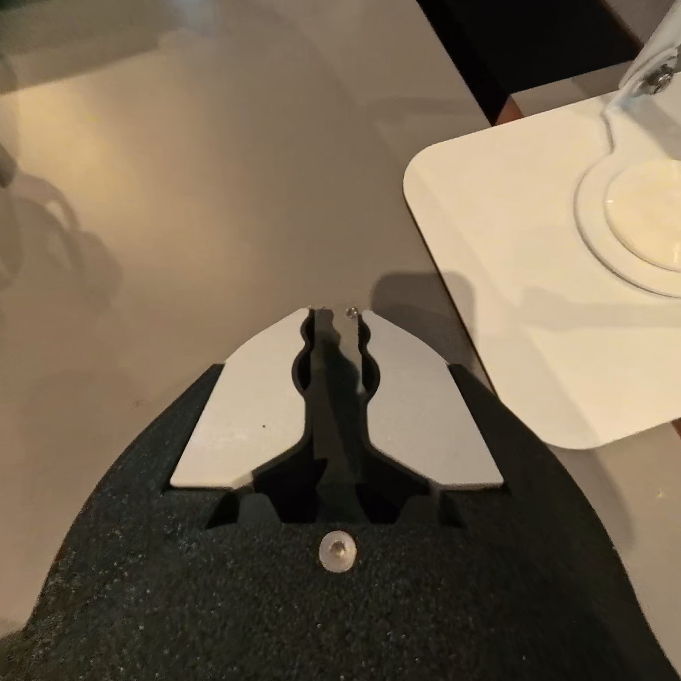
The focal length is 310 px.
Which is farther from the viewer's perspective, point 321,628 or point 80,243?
point 80,243

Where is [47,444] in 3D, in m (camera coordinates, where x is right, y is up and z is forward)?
(-0.133, -0.047, 0.140)

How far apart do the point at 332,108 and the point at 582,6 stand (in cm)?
18.5

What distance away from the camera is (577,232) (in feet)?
0.52

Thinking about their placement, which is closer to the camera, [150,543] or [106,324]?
[150,543]

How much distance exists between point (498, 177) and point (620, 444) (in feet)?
0.46

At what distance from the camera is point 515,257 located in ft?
0.51

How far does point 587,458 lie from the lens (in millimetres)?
132

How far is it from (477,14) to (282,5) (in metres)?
0.13

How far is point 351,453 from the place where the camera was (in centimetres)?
13.6

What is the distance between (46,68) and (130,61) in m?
0.06

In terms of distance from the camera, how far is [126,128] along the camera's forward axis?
19.0 cm

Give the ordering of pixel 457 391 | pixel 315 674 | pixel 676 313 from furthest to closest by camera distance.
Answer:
pixel 676 313
pixel 457 391
pixel 315 674

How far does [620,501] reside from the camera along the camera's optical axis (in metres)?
0.13

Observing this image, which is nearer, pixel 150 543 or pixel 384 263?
pixel 150 543

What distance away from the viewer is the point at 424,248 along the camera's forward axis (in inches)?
6.37

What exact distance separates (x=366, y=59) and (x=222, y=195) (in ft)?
0.43

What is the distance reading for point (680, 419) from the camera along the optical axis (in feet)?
0.44

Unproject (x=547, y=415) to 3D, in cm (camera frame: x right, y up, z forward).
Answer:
(8.9, -3.2, 13.4)

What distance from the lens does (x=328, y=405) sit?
142 mm

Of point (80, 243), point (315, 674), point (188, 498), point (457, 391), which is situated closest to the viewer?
point (315, 674)

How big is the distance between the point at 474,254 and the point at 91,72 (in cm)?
27.4

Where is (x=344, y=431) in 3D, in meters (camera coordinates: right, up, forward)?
(0.002, -0.041, 0.138)
